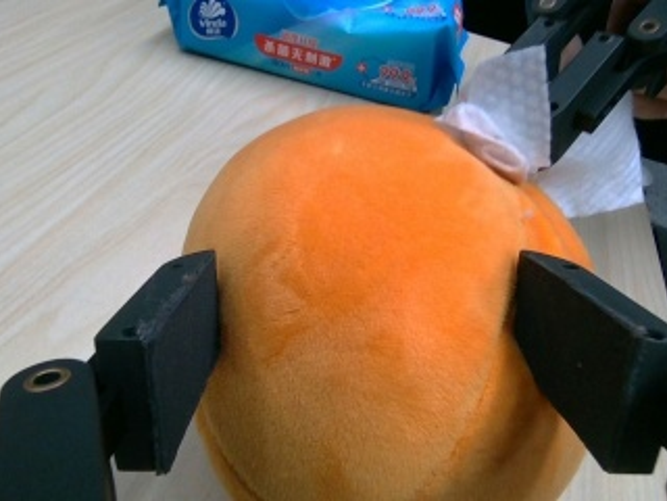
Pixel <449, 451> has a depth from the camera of 0.078 m.
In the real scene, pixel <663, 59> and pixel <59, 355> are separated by 0.219 m, point to point.
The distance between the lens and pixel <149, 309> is 0.071 m.
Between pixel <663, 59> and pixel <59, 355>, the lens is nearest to pixel <663, 59>.
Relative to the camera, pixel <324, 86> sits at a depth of 0.318 m.
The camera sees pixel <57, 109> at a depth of 0.260 m.
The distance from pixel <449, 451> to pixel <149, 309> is 0.056 m.
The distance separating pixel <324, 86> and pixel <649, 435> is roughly 0.293 m.
